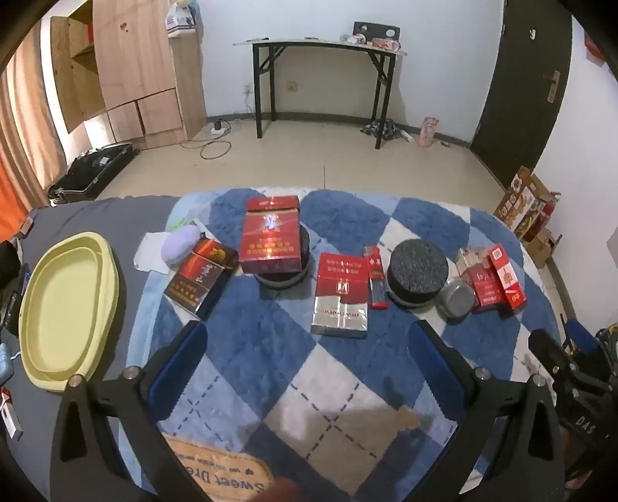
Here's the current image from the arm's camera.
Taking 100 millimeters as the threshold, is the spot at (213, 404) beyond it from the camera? yes
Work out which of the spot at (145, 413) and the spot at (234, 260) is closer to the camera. spot at (145, 413)
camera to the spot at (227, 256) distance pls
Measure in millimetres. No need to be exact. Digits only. 266
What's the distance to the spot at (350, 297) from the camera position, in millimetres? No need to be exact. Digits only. 236
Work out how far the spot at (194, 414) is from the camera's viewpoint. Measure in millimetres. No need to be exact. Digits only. 185
